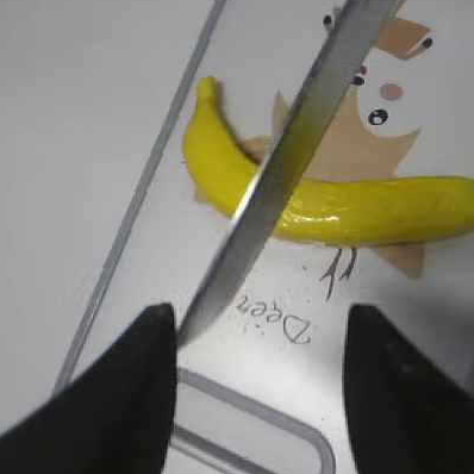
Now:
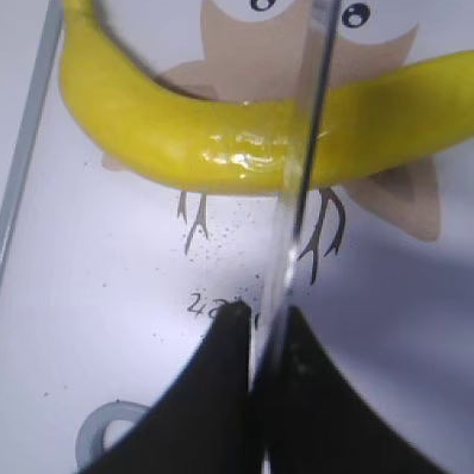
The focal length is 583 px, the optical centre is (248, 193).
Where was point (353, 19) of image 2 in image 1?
[375, 119]
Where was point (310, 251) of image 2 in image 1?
[328, 276]
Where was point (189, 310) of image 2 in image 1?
[238, 308]
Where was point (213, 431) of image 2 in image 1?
on the gripper
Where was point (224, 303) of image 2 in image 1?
[263, 305]
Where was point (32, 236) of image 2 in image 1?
[140, 242]
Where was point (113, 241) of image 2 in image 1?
[194, 252]
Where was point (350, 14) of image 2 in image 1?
[374, 116]
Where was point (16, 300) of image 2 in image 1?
[122, 285]
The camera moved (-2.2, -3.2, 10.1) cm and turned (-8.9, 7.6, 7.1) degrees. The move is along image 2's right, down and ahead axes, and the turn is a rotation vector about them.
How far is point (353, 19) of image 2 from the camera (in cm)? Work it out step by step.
Same point in image 1: (375, 119)
Lens distortion: small
Without the rotation = (375, 119) rotated by (8.9, -7.6, -7.1) degrees = (283, 16)
Shift in x = 283 - 353 = -70 px
Pixels from centre = 283 - 248 = 35 px
Depth = (focal length * move right - pixels from centre * move ahead) / shift = (583 * (-2.2) - 35 * 10.1) / (-70) = (-1282.6 - 353.5) / (-70) = -1636.1 / (-70) = 23.4 cm
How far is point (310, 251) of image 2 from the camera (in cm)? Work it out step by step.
Same point in image 1: (328, 276)
Lens distortion: small
Without the rotation = (328, 276) rotated by (8.9, -7.6, -7.1) degrees = (254, 179)
Shift in y = 179 - 251 = -72 px
Pixels from centre = 179 - 193 = -14 px
Depth = (focal length * move down - pixels from centre * move ahead) / shift = (583 * (-3.2) - (-14) * 10.1) / (-72) = (-1865.6 - (-141.4)) / (-72) = -1724.2 / (-72) = 23.9 cm
